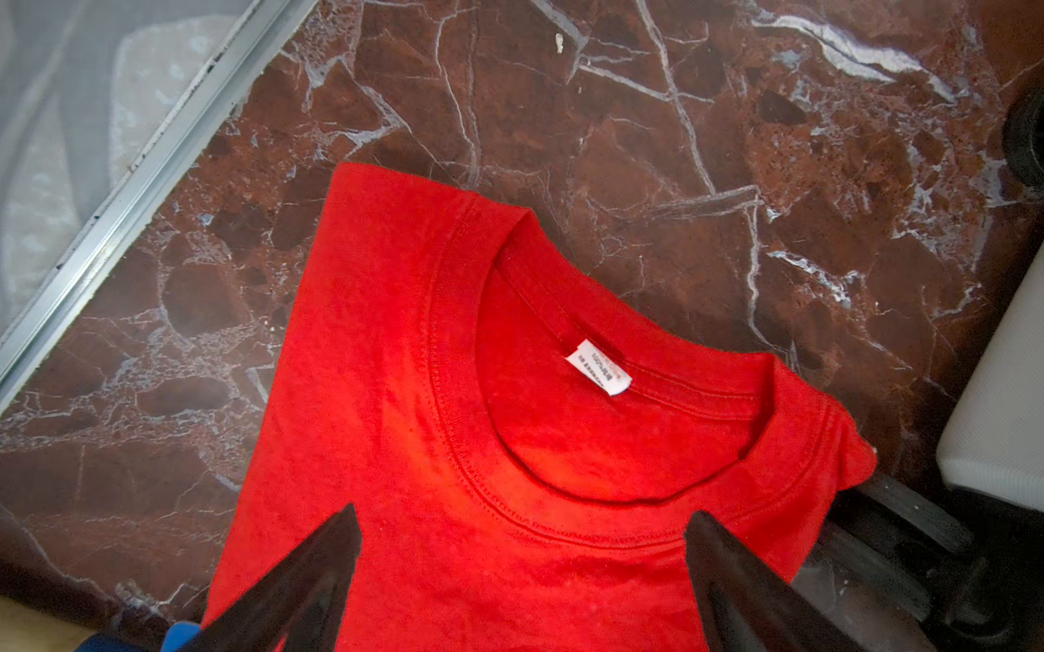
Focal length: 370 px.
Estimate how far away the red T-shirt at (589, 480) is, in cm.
16.0
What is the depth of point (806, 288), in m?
0.200
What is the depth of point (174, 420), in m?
0.173
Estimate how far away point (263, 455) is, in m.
0.159
